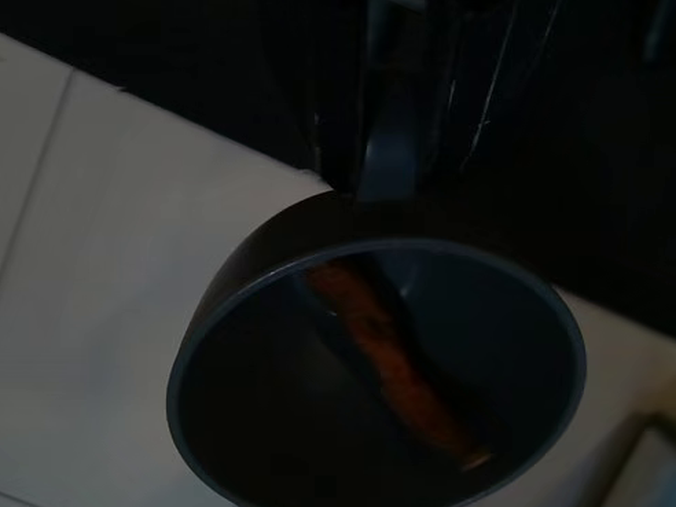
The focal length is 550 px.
How far does the surface at (24, 205) lie from the point of view of this shot? Answer in centimeters. Leave out the unit. 66.0
So how far away from us is the surface at (408, 495) in this picture? Answer in centimeters. Leave out the unit. 15.9
What depth would a depth sensor at the camera report for the surface at (346, 338)? Answer in centimeters. Leave out the unit. 16.5
